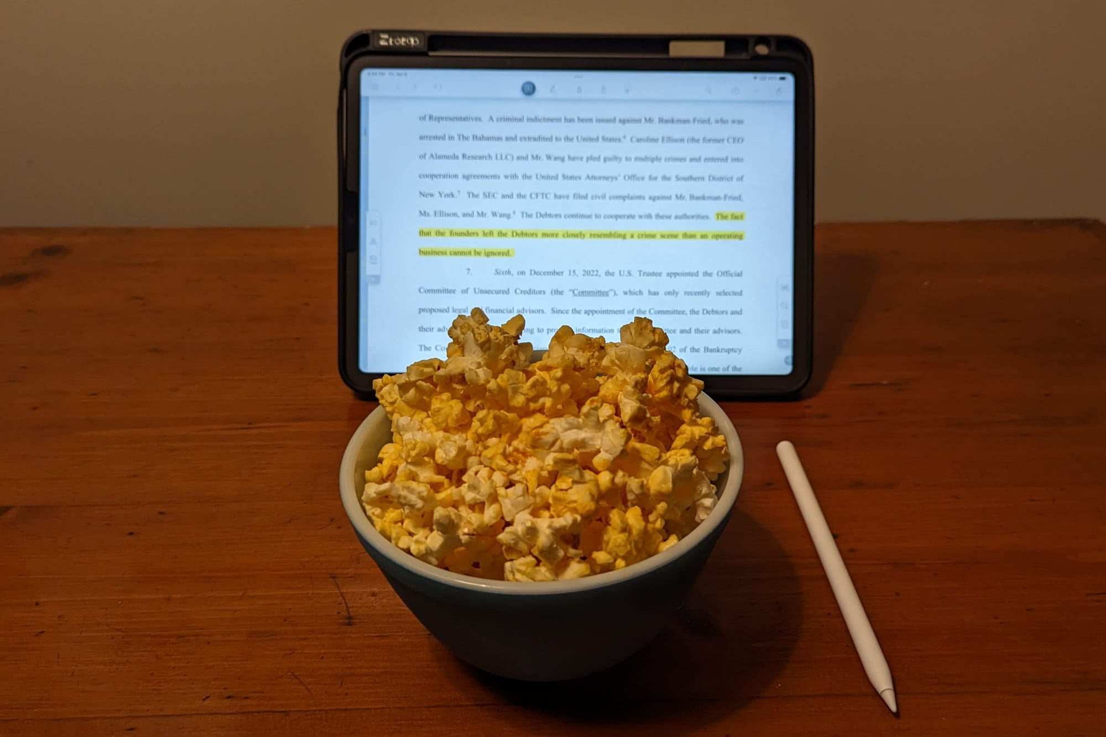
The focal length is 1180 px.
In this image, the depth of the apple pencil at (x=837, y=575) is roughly 51.9 cm.
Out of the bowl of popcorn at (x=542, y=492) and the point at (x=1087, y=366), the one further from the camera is the point at (x=1087, y=366).
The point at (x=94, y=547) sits 54.3 cm from the camera.
